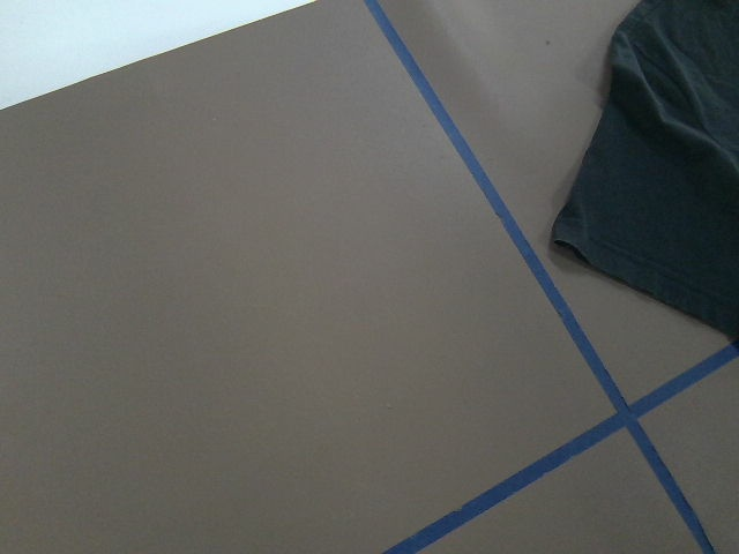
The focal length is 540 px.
How far off is the point at x=168, y=154 from whoever took this picture?
Answer:
Roughly 15.8 inches.
Depth reading at the point at x=700, y=221?
Answer:
About 16.5 inches.
Could you check which is nearer to the camera, the point at x=567, y=341 or the point at x=449, y=64?
Answer:
Looks like the point at x=567, y=341.
camera to the point at x=313, y=189 distance pls
Answer:
Approximately 15.8 inches.
depth from camera for the point at x=634, y=447
Answer:
14.3 inches.
